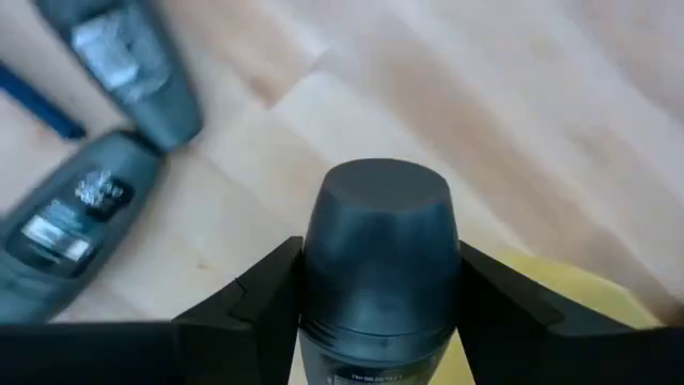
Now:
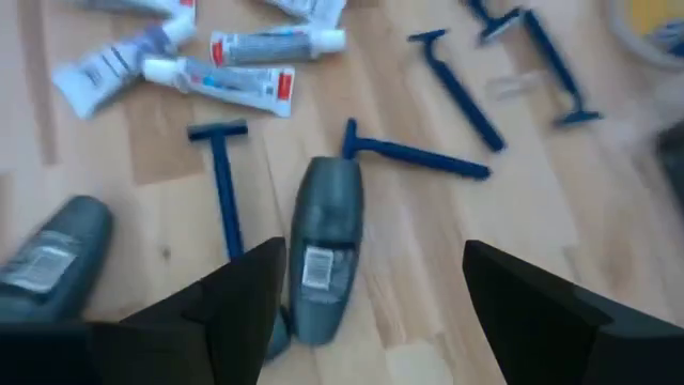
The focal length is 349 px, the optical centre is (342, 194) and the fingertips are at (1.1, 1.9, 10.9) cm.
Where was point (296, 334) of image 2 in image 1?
[155, 148]
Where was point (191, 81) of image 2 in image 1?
out of view
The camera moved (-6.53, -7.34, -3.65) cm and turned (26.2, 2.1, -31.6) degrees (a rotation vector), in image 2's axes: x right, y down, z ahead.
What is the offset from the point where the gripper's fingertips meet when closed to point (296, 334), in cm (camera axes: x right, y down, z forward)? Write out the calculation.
Same point in image 1: (155, 148)
Lens distortion: small
Without the rotation = (155, 148) rotated by (-26.2, -2.1, 31.6) degrees = (152, 206)
Shift in x = 152 - 296 = -144 px
Pixels from centre = 152 - 342 = -190 px
Depth = (focal length * move right - pixels from centre * move ahead) / shift = (349 * (-6.53) - (-190) * (-3.65)) / (-144) = (-2278.97 - 693.5) / (-144) = -2972.47 / (-144) = 20.6 cm
Right of the camera = (x - centre x) * depth / focal length = (296 - 342) * 20.6 / 349 = -2.7 cm
Down from the camera = (y - centre y) * depth / focal length = (334 - 194) * 20.6 / 349 = 8.3 cm
From the fingertips = (right, down, depth) - fingertips = (-2.7, 8.3, 20.6) - (1.1, 1.9, 10.9) = (-3.8, 6.4, 9.7) cm
Between the fingers? no
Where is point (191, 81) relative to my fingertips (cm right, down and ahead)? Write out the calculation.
Same point in image 1: out of view, so can't triangulate
Estimated depth ~ 23.8 cm
Right of the camera = (x - centre x) * depth / focal length = (191 - 342) * 23.8 / 349 = -10.3 cm
Down from the camera = (y - centre y) * depth / focal length = (81 - 194) * 23.8 / 349 = -7.7 cm
From the fingertips = (right, down, depth) - fingertips = (-10.3, -7.7, 23.8) - (1.1, 1.9, 10.9) = (-11.4, -9.6, 12.9) cm
Between the fingers? no
